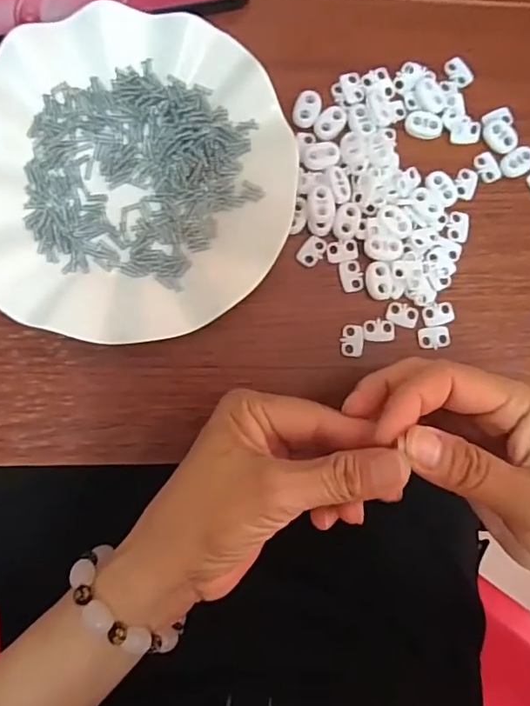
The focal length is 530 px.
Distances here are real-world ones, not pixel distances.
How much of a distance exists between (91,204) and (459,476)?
0.238m

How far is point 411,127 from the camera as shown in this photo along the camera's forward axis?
32.4cm

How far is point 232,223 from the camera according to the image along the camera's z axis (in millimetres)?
300

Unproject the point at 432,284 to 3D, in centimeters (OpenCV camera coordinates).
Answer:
(9.9, -4.1, 31.7)

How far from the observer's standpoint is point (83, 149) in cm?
30.0

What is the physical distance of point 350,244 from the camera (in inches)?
12.37

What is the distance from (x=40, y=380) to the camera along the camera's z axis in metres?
0.297

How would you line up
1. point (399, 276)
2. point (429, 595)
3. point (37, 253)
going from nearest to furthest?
point (37, 253)
point (399, 276)
point (429, 595)

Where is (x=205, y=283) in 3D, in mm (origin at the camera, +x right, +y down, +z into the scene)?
(-33, -39, 291)

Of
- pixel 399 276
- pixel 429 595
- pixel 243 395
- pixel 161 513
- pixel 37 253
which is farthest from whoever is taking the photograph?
pixel 429 595

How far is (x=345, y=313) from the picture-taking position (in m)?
0.312

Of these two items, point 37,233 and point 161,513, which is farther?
point 37,233

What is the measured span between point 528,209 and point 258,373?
19.8 cm

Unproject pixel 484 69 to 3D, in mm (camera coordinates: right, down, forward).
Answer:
(136, -177, 332)

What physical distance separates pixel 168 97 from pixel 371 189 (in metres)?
0.129

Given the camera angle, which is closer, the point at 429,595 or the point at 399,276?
the point at 399,276

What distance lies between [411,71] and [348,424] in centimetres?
22.9

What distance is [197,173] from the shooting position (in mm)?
299

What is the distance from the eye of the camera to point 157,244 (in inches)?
11.74

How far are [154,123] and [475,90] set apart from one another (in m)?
0.200

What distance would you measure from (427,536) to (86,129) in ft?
1.263

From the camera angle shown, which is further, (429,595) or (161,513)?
(429,595)

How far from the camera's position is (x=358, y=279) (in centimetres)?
31.5
